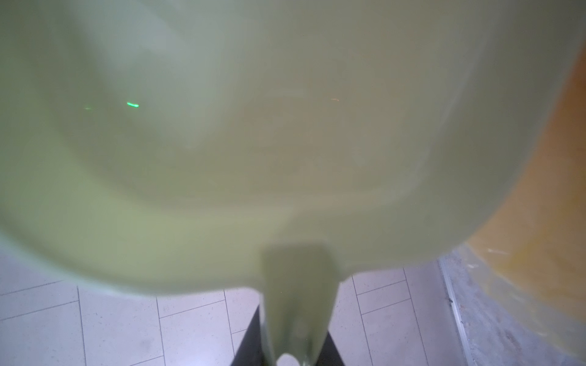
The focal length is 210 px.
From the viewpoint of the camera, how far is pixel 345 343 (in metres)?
0.40

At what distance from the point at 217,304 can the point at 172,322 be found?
82 mm

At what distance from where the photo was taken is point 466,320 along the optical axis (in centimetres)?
37.7

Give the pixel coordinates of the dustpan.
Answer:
(222, 142)

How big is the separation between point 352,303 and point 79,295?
0.51 metres

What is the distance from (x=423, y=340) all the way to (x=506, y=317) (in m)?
0.16

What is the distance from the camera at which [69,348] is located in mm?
349

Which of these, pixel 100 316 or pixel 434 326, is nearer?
pixel 100 316

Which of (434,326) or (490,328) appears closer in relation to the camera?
(490,328)

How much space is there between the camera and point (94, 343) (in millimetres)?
353

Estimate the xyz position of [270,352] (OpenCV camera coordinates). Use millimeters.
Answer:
(-4, 45, 62)

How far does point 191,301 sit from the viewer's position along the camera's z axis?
381 mm

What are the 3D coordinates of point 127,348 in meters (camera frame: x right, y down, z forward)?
(-0.273, 0.251, 0.357)

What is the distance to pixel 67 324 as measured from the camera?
0.35 m

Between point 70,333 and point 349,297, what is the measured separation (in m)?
0.51

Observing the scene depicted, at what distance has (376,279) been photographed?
427mm

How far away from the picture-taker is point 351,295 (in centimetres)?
41.5
